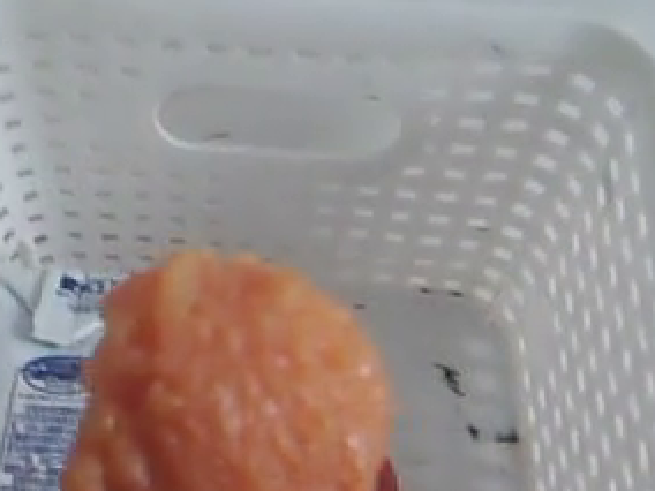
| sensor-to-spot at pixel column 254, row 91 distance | 10 in |
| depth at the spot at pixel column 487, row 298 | 11 in |
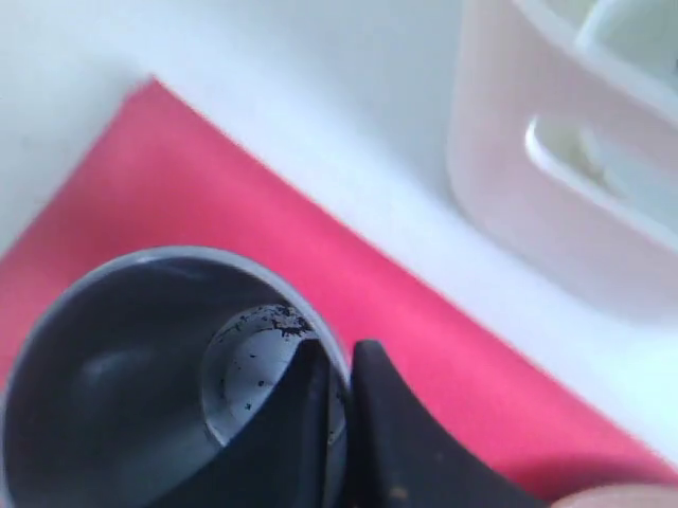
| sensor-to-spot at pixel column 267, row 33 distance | 11 in |
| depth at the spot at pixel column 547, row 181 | 8 in |
